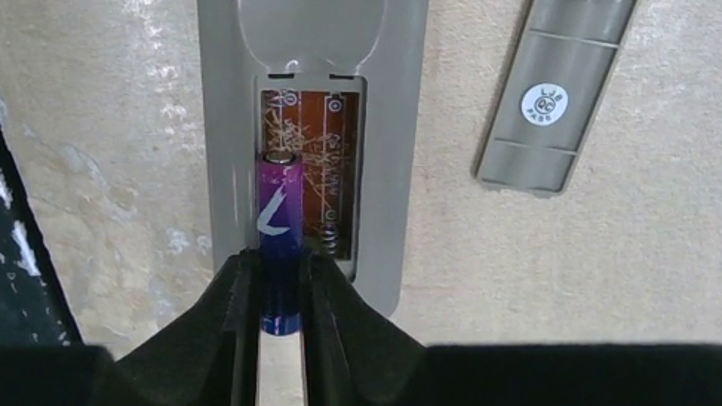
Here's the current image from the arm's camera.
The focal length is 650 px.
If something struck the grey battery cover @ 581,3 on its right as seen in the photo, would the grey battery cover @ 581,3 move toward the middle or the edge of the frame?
the middle

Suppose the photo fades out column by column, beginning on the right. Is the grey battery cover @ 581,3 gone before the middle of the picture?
yes

